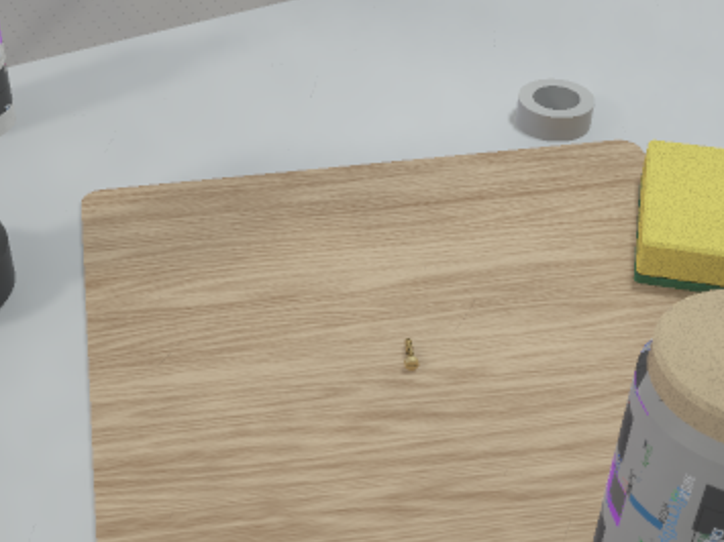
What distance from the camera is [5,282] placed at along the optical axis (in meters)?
0.666

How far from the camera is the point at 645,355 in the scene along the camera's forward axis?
1.602 ft

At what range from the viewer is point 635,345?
2.173 ft

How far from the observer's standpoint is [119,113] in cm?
84.0
